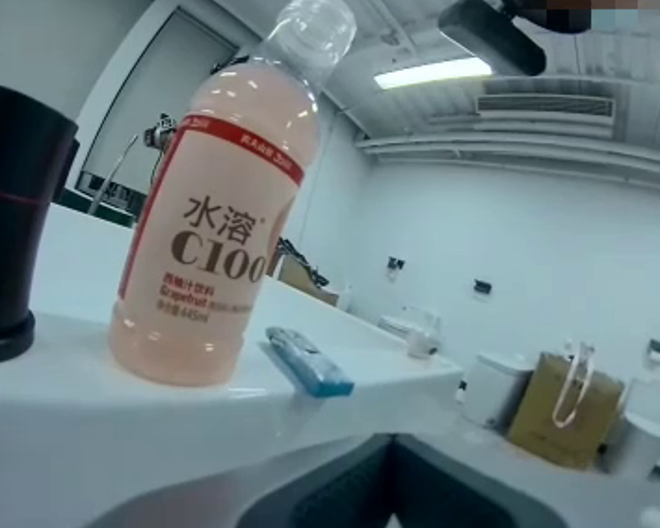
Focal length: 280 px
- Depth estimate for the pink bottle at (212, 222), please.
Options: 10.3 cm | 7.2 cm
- 10.3 cm
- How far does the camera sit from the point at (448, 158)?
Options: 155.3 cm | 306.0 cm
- 306.0 cm
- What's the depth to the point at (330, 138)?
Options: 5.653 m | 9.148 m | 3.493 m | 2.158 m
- 3.493 m
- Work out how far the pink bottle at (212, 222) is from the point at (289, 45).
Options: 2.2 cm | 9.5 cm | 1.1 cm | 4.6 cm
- 9.5 cm
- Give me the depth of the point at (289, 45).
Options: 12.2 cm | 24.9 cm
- 12.2 cm
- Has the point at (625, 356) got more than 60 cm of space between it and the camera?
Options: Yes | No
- Yes
